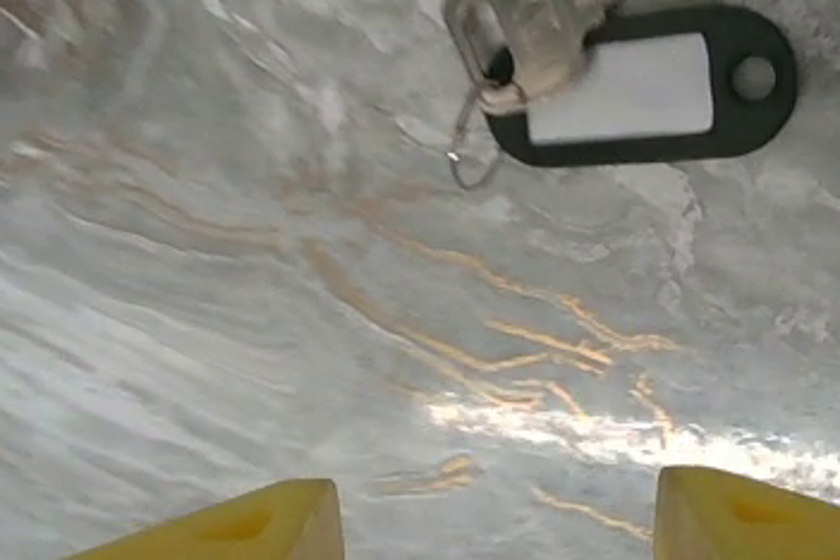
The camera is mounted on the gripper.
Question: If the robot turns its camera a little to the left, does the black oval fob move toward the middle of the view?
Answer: No.

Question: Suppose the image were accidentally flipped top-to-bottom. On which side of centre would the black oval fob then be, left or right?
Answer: Right.

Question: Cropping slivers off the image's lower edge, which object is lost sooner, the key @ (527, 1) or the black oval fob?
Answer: The black oval fob.

